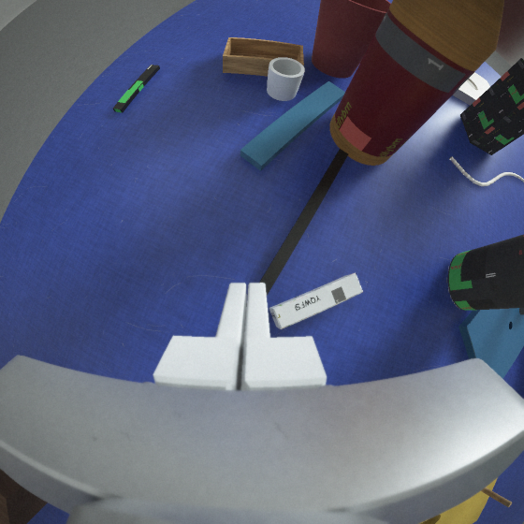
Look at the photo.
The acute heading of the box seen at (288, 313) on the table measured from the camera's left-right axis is 22 deg.
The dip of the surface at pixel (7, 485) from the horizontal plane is 90 deg.
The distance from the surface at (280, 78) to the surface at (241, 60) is 5.0 centimeters.
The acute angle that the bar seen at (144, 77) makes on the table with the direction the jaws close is 69 deg.
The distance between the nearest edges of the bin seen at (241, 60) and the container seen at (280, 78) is 0.6 centimeters.
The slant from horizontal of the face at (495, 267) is 90 deg.
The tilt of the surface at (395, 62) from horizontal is 90 deg.
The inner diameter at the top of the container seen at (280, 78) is 2.4 centimeters.
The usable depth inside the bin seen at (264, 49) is 1.9 centimeters.
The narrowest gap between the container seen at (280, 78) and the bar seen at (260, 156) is 1.0 centimeters.
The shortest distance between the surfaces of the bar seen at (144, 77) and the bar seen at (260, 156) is 12.4 centimeters.
